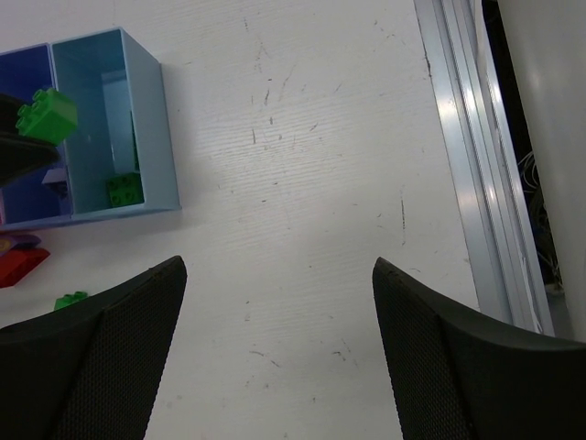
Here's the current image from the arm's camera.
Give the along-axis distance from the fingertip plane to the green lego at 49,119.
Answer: approx. 12.4 cm
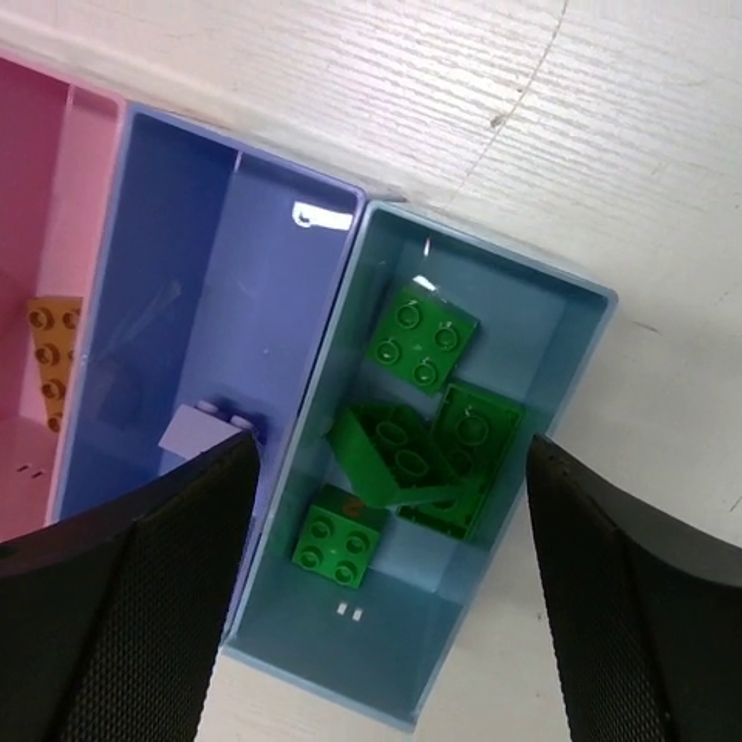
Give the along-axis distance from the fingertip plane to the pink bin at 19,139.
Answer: approx. 13.2 cm
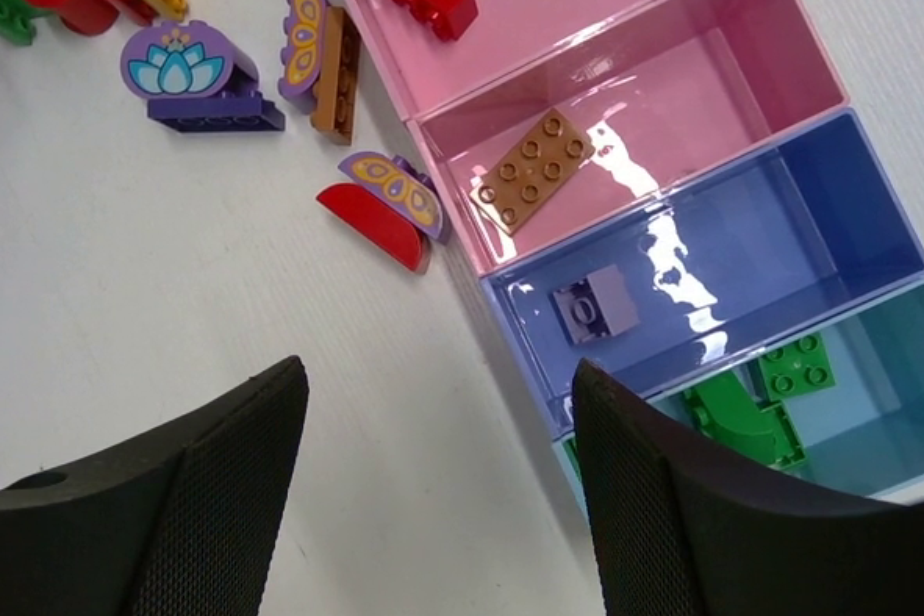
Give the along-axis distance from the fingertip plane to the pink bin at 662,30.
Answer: approx. 19.9 cm
